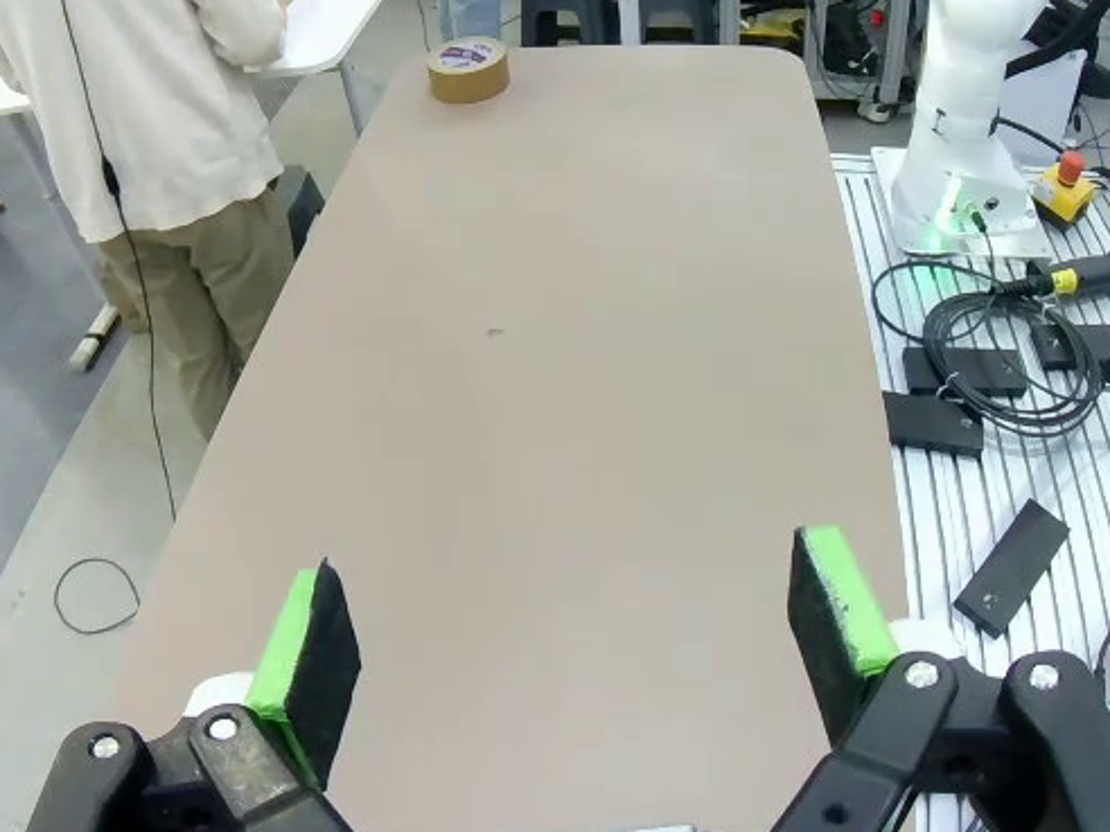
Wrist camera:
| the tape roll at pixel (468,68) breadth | 11 cm |
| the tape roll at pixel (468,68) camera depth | 105 cm |
